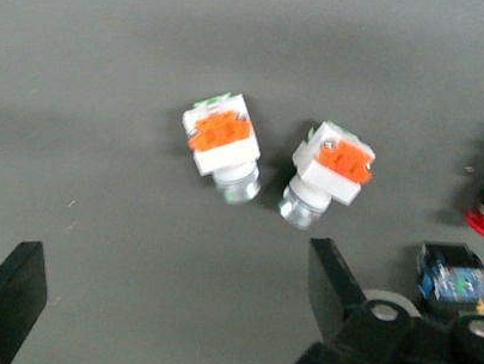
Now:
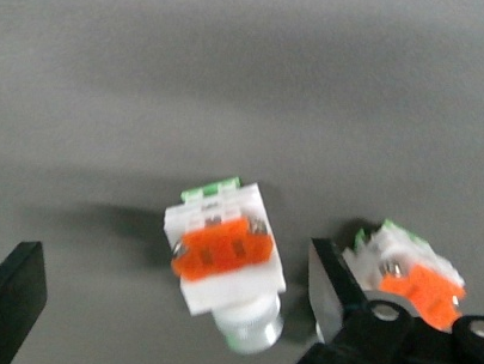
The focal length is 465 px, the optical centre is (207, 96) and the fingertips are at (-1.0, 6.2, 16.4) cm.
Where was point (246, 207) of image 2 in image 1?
[234, 107]
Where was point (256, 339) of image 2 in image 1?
[242, 192]
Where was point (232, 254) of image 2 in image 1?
[226, 133]
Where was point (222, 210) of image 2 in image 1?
[219, 108]
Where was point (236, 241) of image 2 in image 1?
[228, 125]
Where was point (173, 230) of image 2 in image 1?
[188, 122]
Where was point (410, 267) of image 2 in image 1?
[337, 143]
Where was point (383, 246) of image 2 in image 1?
[322, 133]
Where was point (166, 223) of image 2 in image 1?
[184, 119]
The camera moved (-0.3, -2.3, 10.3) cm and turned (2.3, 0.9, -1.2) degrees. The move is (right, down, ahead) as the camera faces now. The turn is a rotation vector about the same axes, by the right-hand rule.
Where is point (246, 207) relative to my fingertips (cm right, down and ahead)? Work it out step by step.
Same point in image 1: (234, 107)
Lens distortion: small
Corrected for the turn = (234, 107) rotated by (-2.3, -0.9, 1.2) degrees = (226, 126)
Shift in y = 126 - 207 = -81 px
Pixels from centre = 126 - 96 = 30 px
Depth = (focal length × move down - pixels from centre × move ahead) / shift = (465 × (-2.3) - 30 × 10.3) / (-81) = (-1069.5 - 309) / (-81) = -1378.5 / (-81) = 17.0 cm
Right of the camera = (x - centre x) × depth / focal length = (246 - 207) × 17.0 / 465 = 1.4 cm
Down from the camera = (y - centre y) × depth / focal length = (207 - 96) × 17.0 / 465 = 4.1 cm
From the fingertips = (right, down, depth) - fingertips = (1.4, 4.1, 17.0) - (-1.0, 6.2, 16.4) = (2.4, -2.1, 0.6) cm
Is that point where the fingertips would close? no
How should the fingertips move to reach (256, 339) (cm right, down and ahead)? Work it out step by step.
Same point in image 1: (242, 192)
Lens distortion: small
Corrected for the turn = (242, 192) rotated by (-2.3, -0.9, 1.2) degrees = (233, 212)
Shift in y = 212 - 339 = -127 px
Pixels from centre = 212 - 96 = 116 px
Depth = (focal length × move down - pixels from centre × move ahead) / shift = (465 × (-2.3) - 116 × 10.3) / (-127) = (-1069.5 - 1194.8) / (-127) = -2264.3 / (-127) = 17.8 cm
Right of the camera = (x - centre x) × depth / focal length = (256 - 207) × 17.8 / 465 = 1.9 cm
Down from the camera = (y - centre y) × depth / focal length = (339 - 96) × 17.8 / 465 = 9.3 cm
From the fingertips = (right, down, depth) - fingertips = (1.9, 9.3, 17.8) - (-1.0, 6.2, 16.4) = (2.9, 3.1, 1.4) cm
Is that point where the fingertips would close? no
